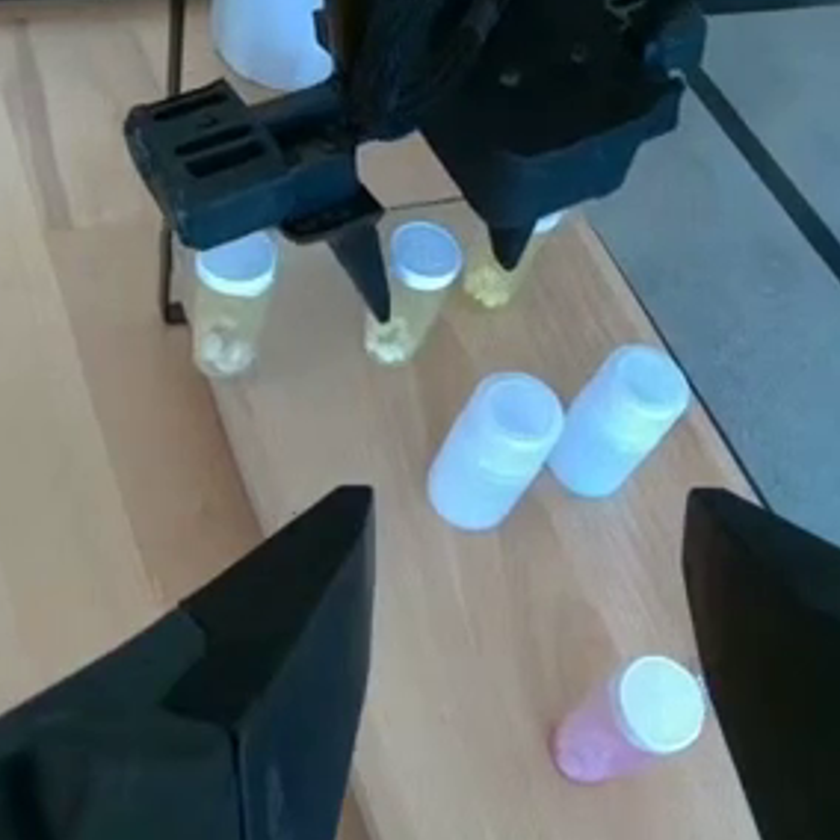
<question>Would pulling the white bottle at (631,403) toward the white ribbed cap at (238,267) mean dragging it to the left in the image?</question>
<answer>yes</answer>
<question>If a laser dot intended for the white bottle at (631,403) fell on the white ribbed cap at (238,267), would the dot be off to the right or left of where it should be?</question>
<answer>left</answer>
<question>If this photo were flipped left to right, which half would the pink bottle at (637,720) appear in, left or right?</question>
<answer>left</answer>
